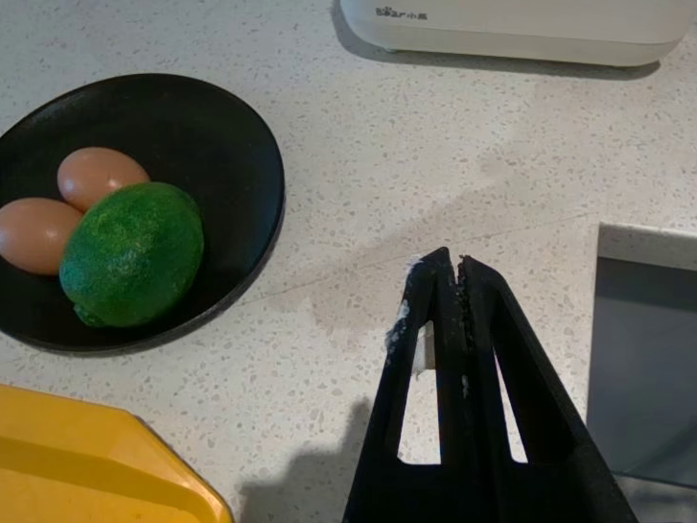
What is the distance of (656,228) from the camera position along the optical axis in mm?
382

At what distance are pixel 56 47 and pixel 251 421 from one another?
33.5 cm

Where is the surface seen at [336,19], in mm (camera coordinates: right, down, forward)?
(-9, -184, 490)

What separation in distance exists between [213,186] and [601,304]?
327mm

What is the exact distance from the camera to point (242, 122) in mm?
434

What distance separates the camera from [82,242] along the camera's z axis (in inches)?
13.05

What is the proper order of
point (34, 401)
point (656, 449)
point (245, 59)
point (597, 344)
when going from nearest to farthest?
point (34, 401) → point (245, 59) → point (597, 344) → point (656, 449)

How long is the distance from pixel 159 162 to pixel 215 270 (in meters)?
0.10

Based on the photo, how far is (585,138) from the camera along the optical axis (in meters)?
0.42

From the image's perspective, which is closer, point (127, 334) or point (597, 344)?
point (127, 334)

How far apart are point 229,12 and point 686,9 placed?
1.071ft

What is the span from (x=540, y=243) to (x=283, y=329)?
0.545 feet

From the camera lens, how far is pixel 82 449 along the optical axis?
319 mm

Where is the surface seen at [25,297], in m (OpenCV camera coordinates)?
(-0.191, 0.022, 0.384)

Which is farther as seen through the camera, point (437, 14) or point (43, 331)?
point (437, 14)

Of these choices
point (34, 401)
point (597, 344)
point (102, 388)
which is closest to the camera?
point (34, 401)

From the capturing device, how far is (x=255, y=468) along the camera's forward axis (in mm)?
331

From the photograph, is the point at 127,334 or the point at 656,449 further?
the point at 656,449

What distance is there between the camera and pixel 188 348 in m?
0.37

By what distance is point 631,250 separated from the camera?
0.41 m

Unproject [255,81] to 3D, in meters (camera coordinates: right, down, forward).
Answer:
(-0.066, -0.129, 0.466)

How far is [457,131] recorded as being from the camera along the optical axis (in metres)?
0.43

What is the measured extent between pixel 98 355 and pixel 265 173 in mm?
151
